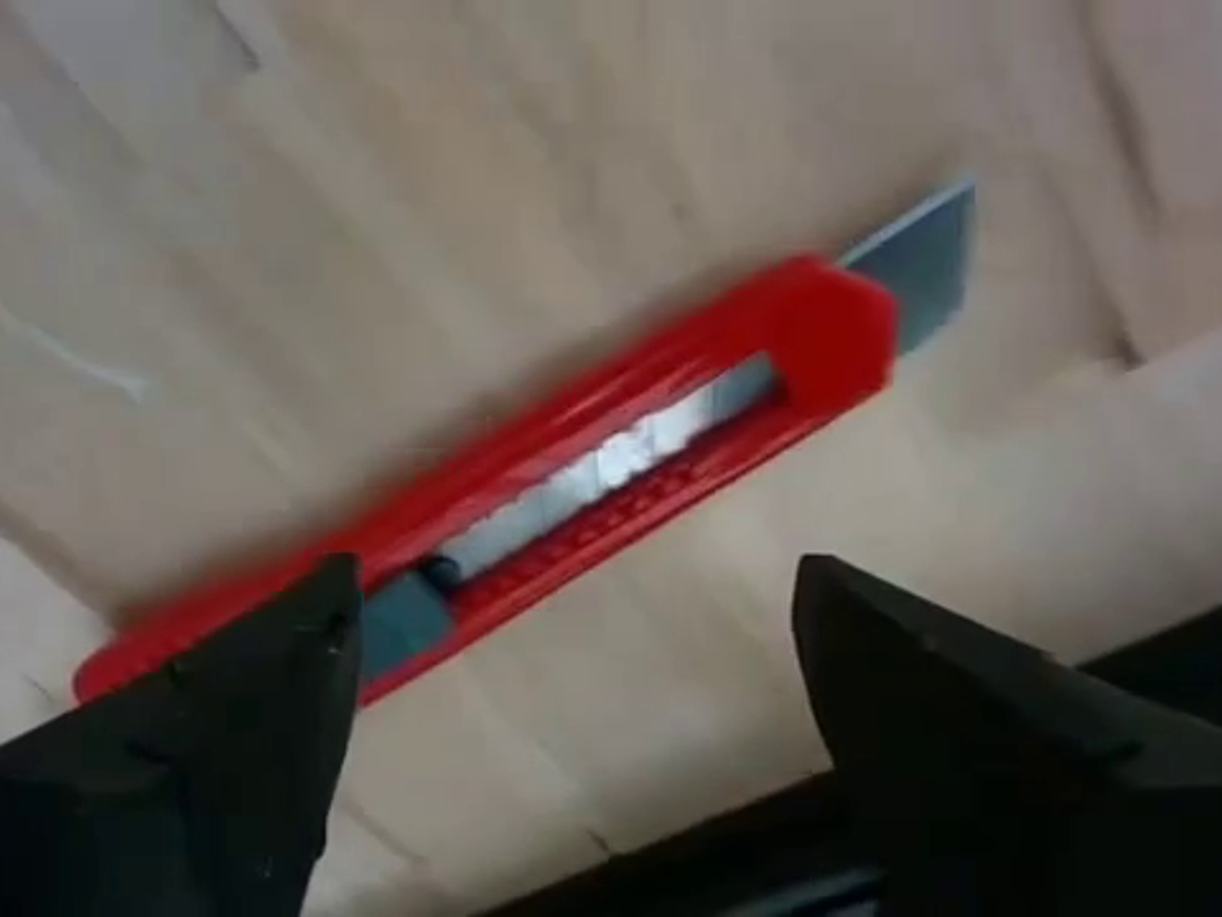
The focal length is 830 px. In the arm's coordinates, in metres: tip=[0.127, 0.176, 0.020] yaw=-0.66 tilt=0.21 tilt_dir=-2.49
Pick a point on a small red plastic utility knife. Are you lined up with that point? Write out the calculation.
Small red plastic utility knife: at (528, 510)
Spot straight below the gripper: (596, 470)
Error right in the picture ≈ -0.011 m
Error up in the picture ≈ -0.009 m
Picture right, in the arm's axes = (cos(yaw), sin(yaw)) = (cos(-0.66), sin(-0.66)) = (0.790, -0.613)
Picture up, in the arm's axes = (-sin(yaw), cos(yaw)) = (0.613, 0.790)
Move = error right × picture right + error up × picture up = -0.011 × (0.790, -0.613) + (-0.009) × (0.613, 0.790) = (-0.014, 0.000) m
Goal = tip + move = (0.127, 0.176) + (-0.014, 0.000) = (0.113, 0.176) m
Length of the move = √((-0.014)² + 0.000²) = 0.014 m
Lined up (within 0.02 m)? 0.014 < 0.02, so yes
